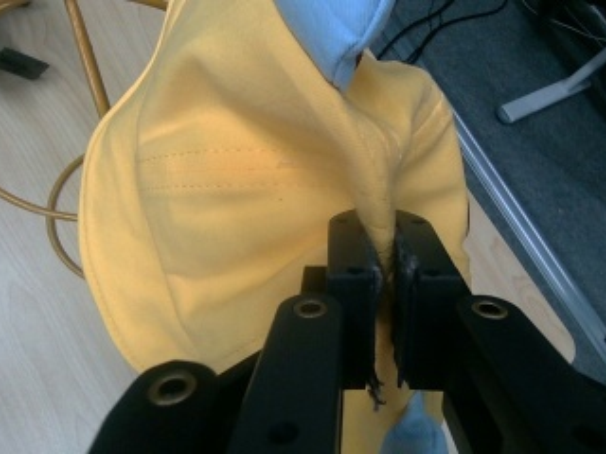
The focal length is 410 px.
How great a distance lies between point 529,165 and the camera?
134.1 cm

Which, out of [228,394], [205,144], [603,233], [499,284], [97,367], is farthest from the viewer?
[603,233]

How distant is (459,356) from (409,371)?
0.014m

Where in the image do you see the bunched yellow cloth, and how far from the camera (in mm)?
[237, 190], 130 mm

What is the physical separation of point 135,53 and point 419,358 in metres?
0.496

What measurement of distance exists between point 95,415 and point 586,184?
5.196 feet

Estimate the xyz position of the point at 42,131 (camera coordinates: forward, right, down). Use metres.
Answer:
(0.423, -0.255, -0.094)

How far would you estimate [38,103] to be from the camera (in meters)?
0.432

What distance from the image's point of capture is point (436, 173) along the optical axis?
144mm

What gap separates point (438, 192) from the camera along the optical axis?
14.6 cm

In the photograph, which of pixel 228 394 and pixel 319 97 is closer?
pixel 228 394

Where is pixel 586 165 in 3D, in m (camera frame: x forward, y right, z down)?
(1.402, 1.022, -0.223)

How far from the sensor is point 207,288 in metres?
0.149

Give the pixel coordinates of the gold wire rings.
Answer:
[88, 57]

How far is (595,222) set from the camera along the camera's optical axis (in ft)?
4.356

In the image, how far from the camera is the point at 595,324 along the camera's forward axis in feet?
3.931

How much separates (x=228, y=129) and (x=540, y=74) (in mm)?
1753

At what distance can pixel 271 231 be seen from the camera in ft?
0.430

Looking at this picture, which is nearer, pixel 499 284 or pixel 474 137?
pixel 499 284
